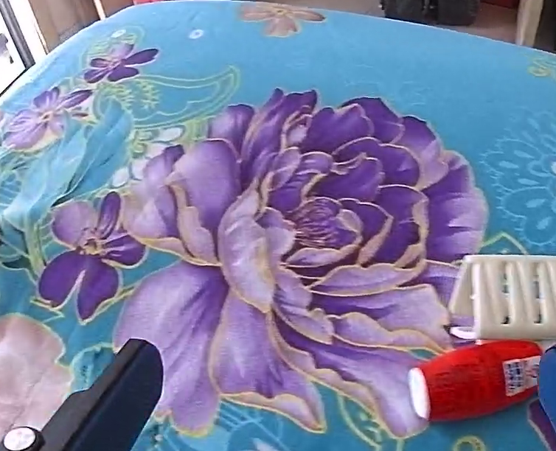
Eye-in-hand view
Tell me the distance between the camera and the spot at (200, 343). Spell it out.
twenty centimetres

How far from the camera would you say the spot at (63, 240) is? Spell it out.
twenty-three centimetres

Could you check if the spot at (323, 415) is closer to the camera than 30 centimetres? Return a boolean.
true

I'd like to know the distance between the spot at (200, 34) and the spot at (52, 346). Spell it out.
twenty-seven centimetres

For this image, determine the depth of the spot at (114, 238). Spell it out.
twenty-three centimetres

